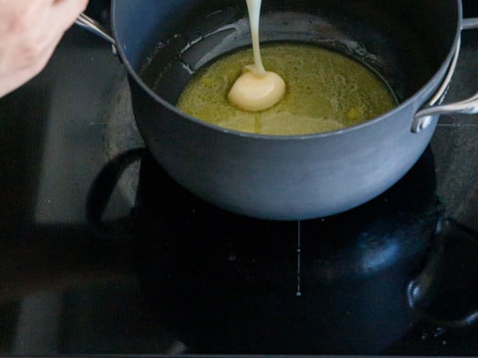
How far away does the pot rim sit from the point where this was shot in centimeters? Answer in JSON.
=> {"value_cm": 86.1}
